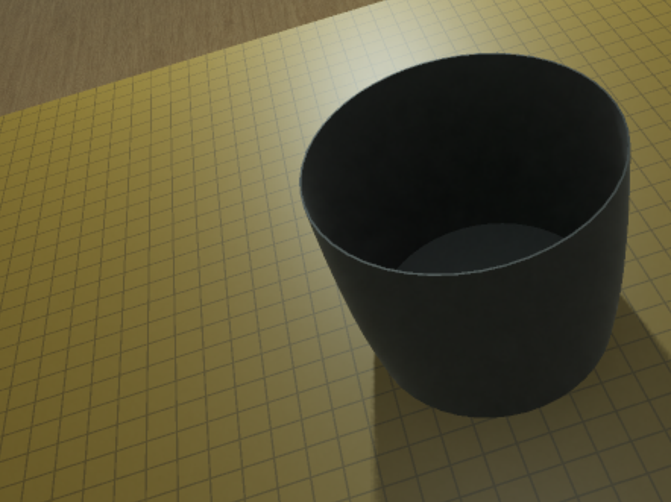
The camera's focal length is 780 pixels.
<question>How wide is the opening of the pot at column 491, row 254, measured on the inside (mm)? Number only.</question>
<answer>180</answer>
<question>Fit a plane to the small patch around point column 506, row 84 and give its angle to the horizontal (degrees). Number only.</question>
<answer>89</answer>
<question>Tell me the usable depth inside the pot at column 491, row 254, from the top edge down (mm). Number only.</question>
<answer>146</answer>
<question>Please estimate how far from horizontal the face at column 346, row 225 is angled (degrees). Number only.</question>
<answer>87</answer>
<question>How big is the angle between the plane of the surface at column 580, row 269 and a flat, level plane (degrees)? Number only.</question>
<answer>89</answer>
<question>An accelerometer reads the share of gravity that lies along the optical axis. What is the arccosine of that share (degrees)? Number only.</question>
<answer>45</answer>
